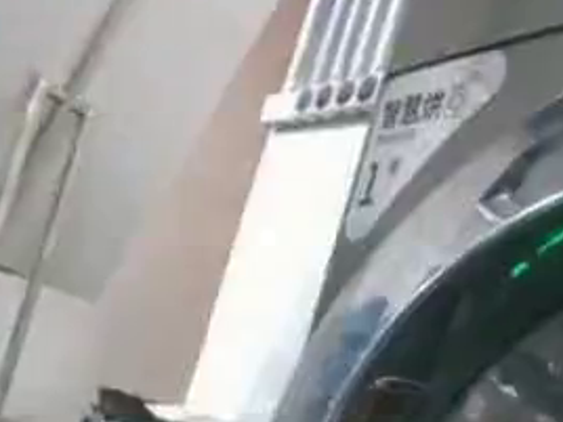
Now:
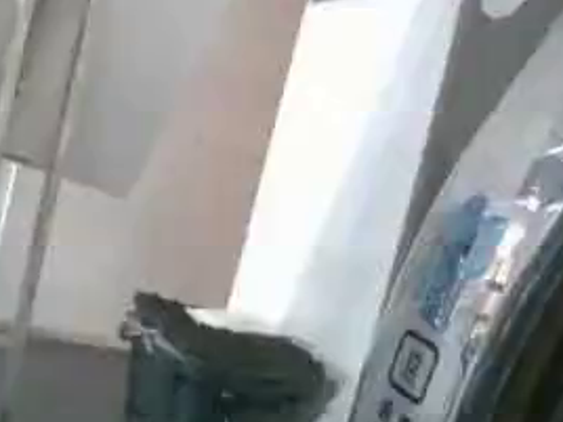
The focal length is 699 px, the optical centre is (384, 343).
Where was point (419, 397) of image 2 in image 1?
out of view
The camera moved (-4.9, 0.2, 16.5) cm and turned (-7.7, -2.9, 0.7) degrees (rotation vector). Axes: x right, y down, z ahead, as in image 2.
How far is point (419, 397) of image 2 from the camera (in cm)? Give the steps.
In image 1: out of view, so can't triangulate
Depth by eye ~ 24.6 cm
